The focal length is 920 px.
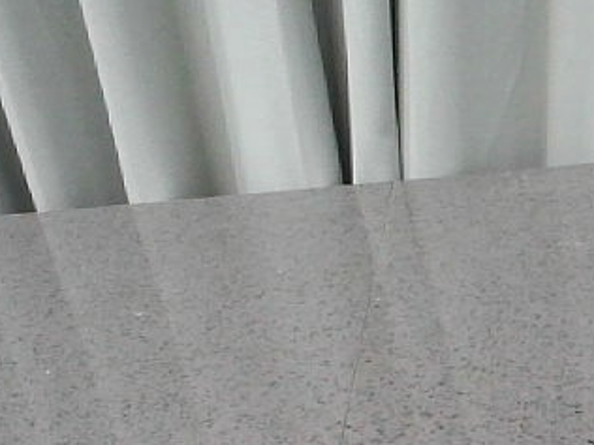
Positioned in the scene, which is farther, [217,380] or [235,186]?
[235,186]

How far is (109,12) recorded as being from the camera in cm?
75.9

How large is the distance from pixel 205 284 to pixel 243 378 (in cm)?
13.4

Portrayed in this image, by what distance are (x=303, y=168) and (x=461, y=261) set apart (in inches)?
8.20

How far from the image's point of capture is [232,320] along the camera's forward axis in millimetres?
600

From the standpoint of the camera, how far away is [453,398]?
47.6cm

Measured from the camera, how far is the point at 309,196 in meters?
0.770

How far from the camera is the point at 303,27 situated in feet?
2.417

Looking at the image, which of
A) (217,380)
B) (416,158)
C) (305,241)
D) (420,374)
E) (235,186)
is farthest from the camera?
(235,186)

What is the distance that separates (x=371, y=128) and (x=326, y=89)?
1.99 inches

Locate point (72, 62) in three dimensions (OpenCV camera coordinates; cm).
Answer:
(-18.8, -13.4, 82.0)

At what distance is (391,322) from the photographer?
561 mm

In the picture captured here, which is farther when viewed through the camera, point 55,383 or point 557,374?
point 55,383

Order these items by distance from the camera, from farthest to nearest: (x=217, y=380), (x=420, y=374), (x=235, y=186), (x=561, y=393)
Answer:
(x=235, y=186) > (x=217, y=380) > (x=420, y=374) > (x=561, y=393)

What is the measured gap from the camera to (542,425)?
442mm

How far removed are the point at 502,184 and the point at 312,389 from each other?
288 millimetres

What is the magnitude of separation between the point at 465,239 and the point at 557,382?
19.0 centimetres

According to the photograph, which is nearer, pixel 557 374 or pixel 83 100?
pixel 557 374

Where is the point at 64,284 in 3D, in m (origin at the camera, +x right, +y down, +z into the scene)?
(-0.168, 0.046, 0.695)

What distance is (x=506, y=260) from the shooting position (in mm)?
607

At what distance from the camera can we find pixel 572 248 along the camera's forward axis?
60.6cm

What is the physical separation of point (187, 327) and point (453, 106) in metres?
0.283

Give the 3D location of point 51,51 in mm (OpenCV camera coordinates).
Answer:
(-202, -141, 810)
